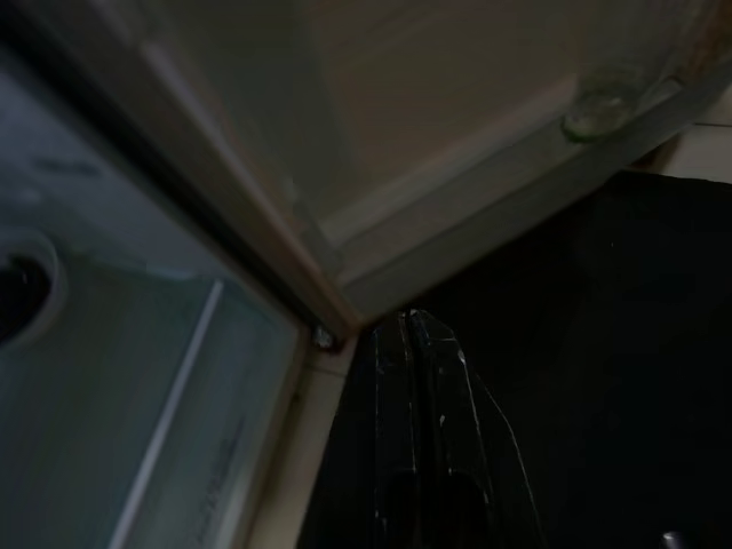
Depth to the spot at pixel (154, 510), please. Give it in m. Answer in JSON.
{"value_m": 0.456}
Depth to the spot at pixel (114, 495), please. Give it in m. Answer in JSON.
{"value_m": 0.447}
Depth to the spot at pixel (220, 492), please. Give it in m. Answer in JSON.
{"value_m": 0.579}
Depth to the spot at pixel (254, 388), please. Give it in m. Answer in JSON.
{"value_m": 0.616}
